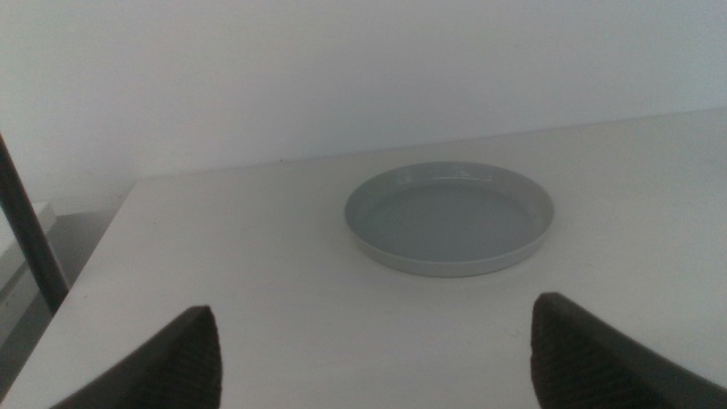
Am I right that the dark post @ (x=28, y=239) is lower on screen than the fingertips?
No.
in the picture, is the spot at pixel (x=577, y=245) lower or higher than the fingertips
The spot at pixel (x=577, y=245) is higher in the picture.
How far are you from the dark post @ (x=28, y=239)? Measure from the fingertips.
The gap is 38.5 cm.
